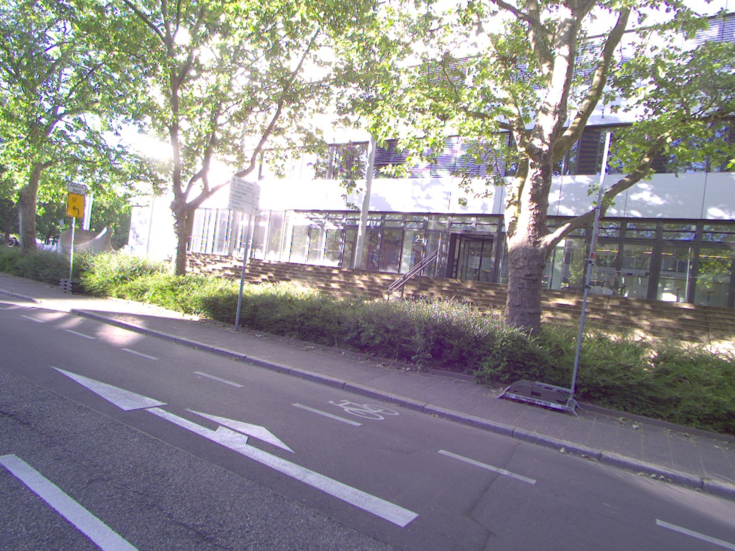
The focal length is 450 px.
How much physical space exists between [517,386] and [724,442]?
273 cm

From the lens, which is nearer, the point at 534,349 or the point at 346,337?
the point at 534,349

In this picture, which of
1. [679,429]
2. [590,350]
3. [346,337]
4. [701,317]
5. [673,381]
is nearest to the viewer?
[679,429]

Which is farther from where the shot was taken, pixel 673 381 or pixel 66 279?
pixel 66 279

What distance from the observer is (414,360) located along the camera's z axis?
342 inches

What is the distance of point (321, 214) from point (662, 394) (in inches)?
961

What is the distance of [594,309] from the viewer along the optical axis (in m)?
14.3

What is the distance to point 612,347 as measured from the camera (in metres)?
8.68

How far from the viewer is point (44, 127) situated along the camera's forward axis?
1603 cm

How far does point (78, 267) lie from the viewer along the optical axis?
50.0ft

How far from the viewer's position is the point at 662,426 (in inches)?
262

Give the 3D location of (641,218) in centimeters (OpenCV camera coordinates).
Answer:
(1097, -218, 1845)

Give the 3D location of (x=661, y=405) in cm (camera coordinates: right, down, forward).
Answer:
(448, 191, 696)

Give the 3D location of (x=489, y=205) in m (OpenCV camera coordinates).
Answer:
(5.67, -3.16, 21.36)

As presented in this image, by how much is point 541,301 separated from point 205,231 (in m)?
29.5

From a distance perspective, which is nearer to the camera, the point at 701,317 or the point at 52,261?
the point at 701,317

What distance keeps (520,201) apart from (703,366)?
4.22 meters

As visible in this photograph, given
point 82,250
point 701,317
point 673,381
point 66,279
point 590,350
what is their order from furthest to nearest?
point 82,250, point 66,279, point 701,317, point 590,350, point 673,381

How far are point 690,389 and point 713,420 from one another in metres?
0.52

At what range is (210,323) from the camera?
11655mm

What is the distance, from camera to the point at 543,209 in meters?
8.50

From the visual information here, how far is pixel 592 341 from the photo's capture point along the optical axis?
333 inches

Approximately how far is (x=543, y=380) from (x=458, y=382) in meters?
1.41
